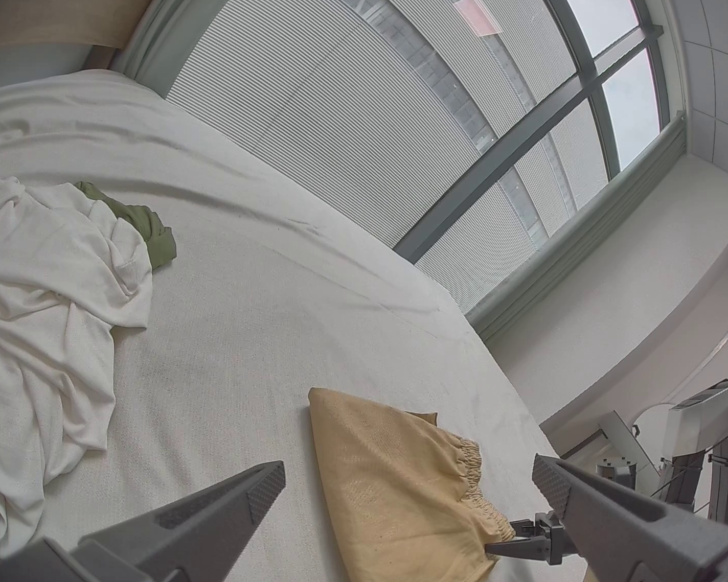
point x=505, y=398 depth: 78.7 cm.
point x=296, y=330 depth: 36.6 cm.
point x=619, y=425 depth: 118.4 cm.
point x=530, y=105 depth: 114.8 cm.
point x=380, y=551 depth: 15.7 cm.
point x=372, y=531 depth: 17.1 cm.
